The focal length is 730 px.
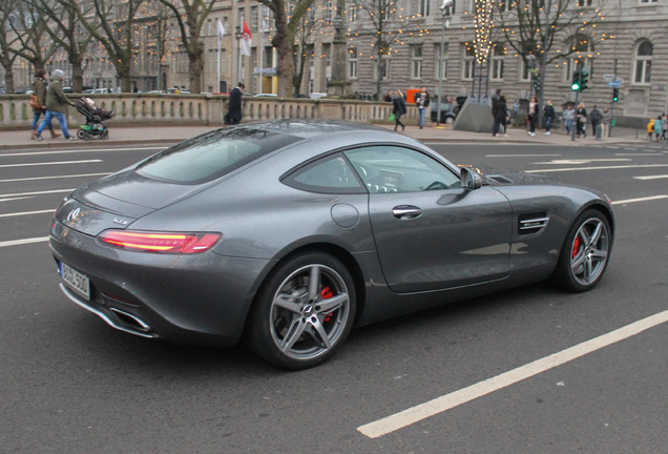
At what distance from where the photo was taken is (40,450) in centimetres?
329

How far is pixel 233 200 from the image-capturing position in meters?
4.16

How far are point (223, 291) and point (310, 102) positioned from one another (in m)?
25.9

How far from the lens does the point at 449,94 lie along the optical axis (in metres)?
60.5

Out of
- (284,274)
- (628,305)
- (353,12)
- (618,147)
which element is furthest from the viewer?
(353,12)

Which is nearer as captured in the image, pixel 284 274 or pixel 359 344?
pixel 284 274

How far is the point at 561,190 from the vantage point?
19.3 ft

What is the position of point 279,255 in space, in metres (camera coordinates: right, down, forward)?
(-0.30, 0.16, 4.05)

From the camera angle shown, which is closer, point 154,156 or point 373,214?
point 373,214

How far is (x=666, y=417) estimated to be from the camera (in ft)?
12.6

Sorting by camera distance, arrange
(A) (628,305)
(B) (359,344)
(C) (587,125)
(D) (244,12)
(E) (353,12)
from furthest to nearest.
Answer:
(D) (244,12), (E) (353,12), (C) (587,125), (A) (628,305), (B) (359,344)

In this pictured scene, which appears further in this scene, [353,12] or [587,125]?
[353,12]

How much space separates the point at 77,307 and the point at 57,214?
1038 mm

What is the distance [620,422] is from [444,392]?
0.92 metres

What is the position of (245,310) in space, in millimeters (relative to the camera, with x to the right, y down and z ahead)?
(-488, 459, 3988)

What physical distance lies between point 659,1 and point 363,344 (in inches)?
1888

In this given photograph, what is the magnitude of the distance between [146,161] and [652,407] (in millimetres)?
3634

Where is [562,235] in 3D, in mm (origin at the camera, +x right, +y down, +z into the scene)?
(1832, 72, 5816)

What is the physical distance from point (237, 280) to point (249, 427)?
0.79 meters

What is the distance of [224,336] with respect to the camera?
402cm

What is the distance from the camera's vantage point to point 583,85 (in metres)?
33.5

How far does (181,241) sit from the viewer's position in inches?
152

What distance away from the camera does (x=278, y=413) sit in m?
3.75
